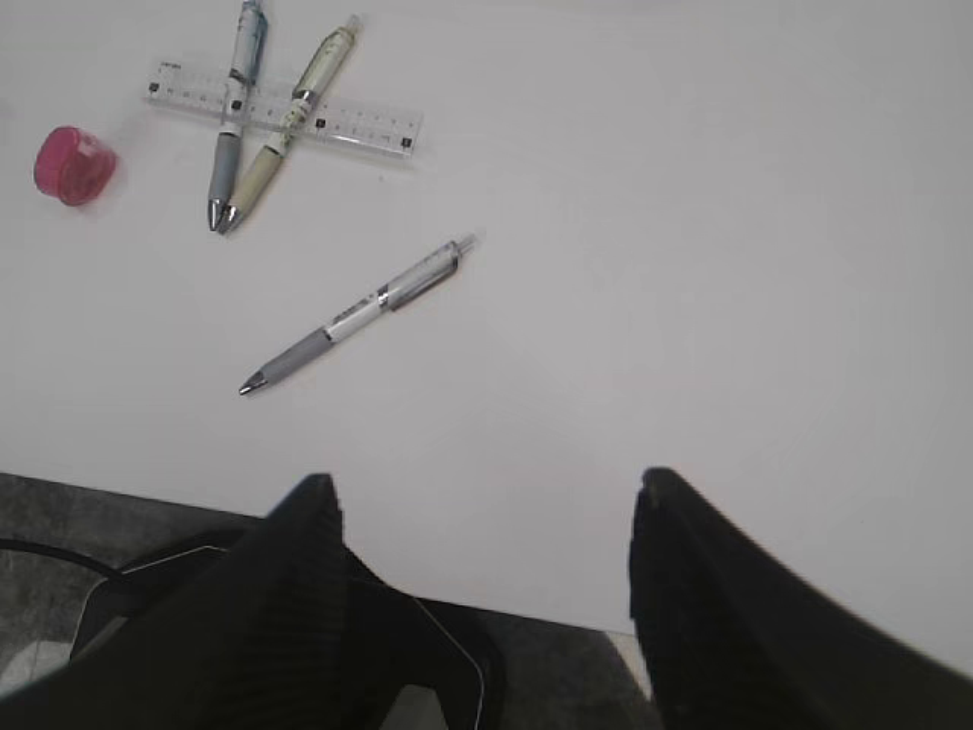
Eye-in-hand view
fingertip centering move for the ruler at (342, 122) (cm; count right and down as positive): (-7.1, -0.9)
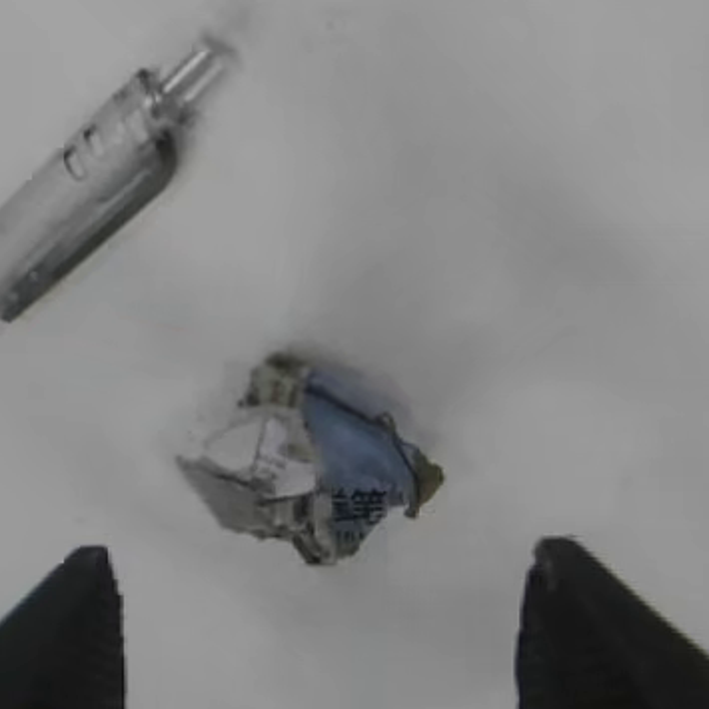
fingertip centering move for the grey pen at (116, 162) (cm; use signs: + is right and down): (-3.0, -3.8)
